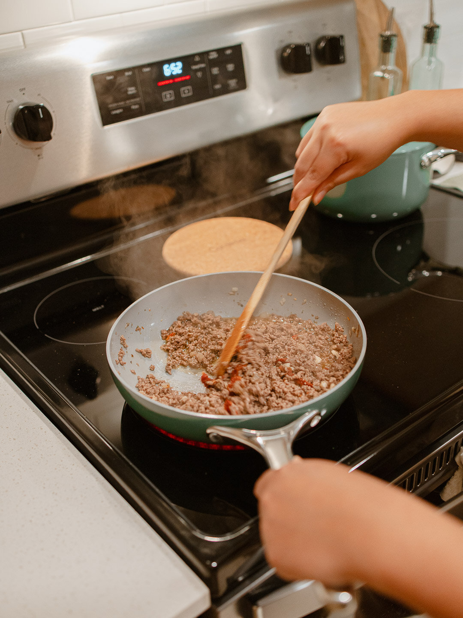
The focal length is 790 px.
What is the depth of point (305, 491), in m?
0.662
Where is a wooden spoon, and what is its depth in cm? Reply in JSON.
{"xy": [260, 289], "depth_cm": 89.0}
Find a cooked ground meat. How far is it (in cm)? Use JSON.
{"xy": [255, 363], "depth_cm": 84.1}
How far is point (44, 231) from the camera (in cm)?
106.6
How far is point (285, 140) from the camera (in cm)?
123.5
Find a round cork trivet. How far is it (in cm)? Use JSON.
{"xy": [224, 246], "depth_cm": 107.7}
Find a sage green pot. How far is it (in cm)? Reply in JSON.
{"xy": [384, 185], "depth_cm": 108.9}
